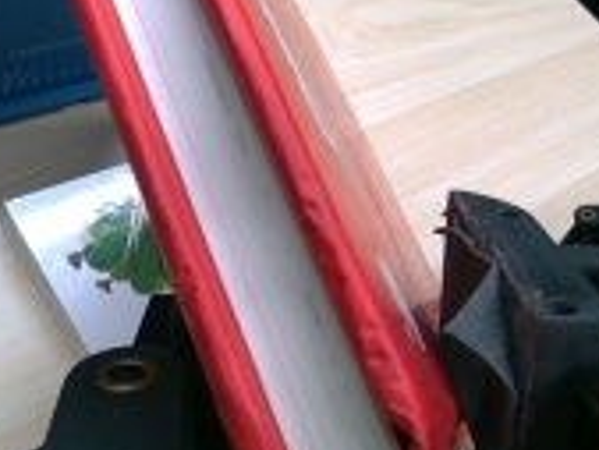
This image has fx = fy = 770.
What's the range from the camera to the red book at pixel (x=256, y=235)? About 3.0in.
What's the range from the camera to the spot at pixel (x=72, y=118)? About 12.9in.
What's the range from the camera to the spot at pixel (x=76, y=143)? About 12.7in.
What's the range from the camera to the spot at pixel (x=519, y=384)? About 3.1in.
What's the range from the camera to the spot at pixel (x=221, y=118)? About 3.1in.
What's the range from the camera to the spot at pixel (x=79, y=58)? About 12.6in.
